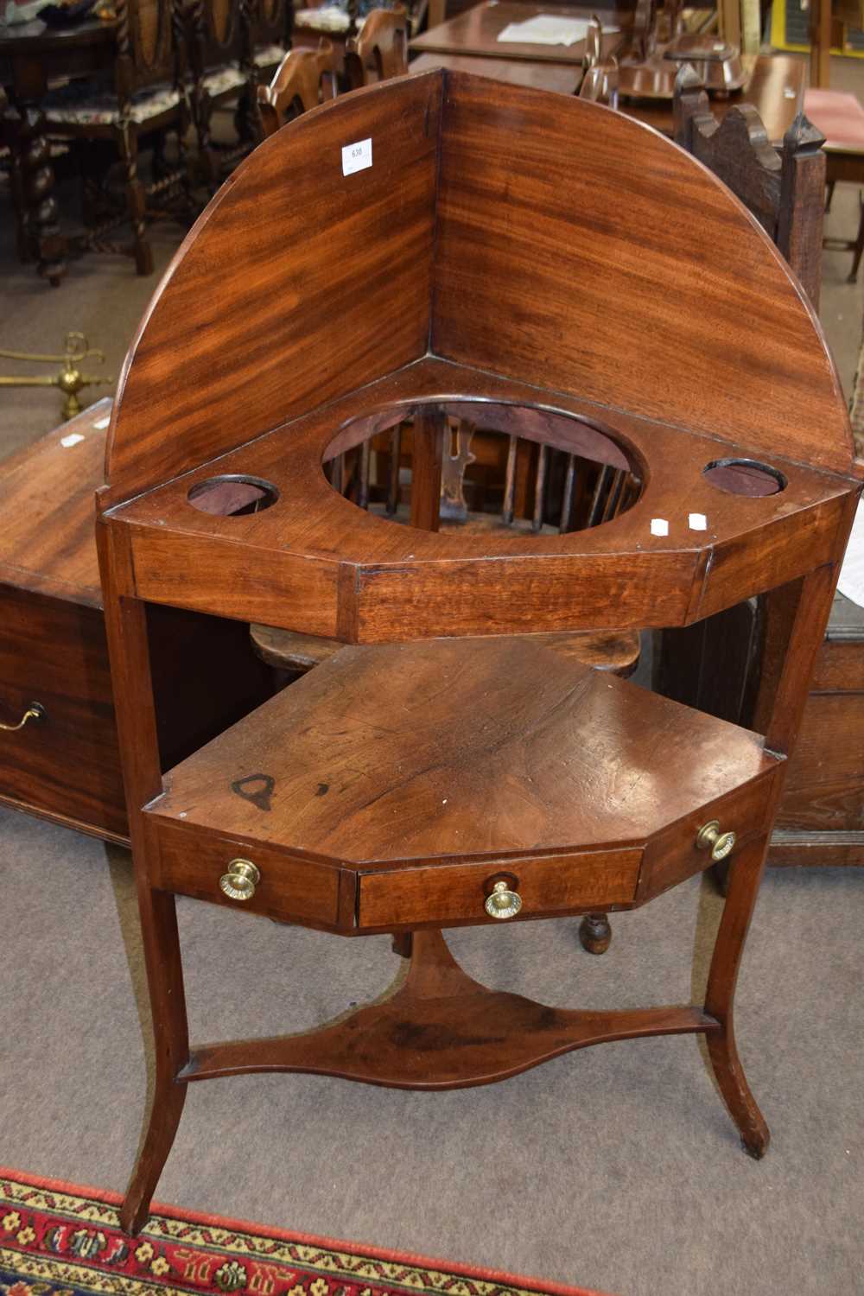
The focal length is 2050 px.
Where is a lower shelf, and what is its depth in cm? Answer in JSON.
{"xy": [441, 1033], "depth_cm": 236.0}
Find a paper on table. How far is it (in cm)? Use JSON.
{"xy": [547, 30], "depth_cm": 441.8}
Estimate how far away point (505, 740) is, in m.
2.221
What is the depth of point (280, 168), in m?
2.009
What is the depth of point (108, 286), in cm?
439.1
